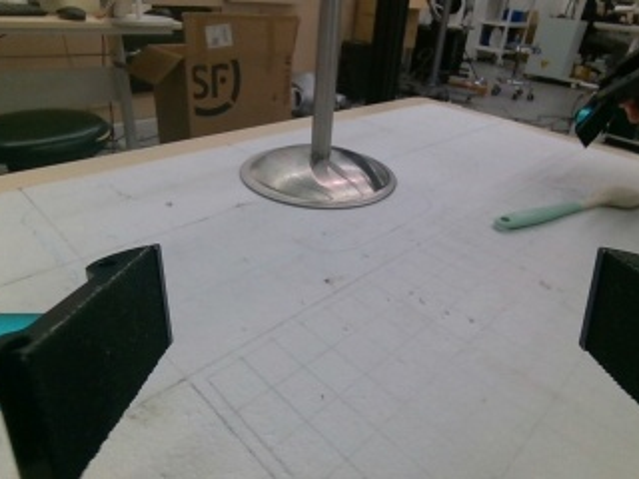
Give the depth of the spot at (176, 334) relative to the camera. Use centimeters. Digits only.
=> 22.9
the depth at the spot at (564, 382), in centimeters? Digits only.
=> 21.7
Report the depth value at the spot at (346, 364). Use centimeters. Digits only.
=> 21.8
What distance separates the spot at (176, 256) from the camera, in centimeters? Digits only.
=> 29.0
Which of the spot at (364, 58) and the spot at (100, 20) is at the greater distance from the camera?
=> spot at (364, 58)
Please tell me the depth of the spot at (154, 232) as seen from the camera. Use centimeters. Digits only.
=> 31.4
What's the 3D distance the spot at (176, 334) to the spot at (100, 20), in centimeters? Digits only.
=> 143.3
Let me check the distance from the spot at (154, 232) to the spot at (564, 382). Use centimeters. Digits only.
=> 27.3
